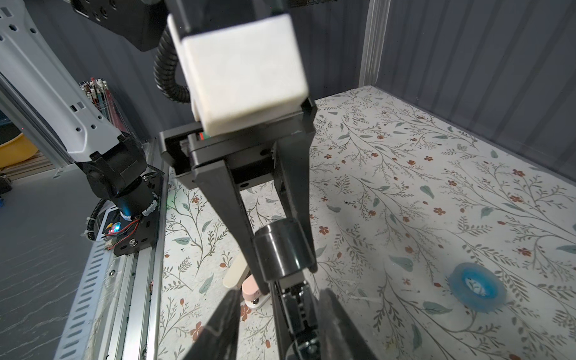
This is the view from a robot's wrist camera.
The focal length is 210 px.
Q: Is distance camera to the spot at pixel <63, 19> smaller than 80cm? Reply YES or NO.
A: YES
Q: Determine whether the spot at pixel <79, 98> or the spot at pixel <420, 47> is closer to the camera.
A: the spot at pixel <79, 98>
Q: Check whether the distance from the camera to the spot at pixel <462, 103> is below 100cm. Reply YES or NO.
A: YES
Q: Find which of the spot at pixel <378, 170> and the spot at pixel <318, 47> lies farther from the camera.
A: the spot at pixel <318, 47>
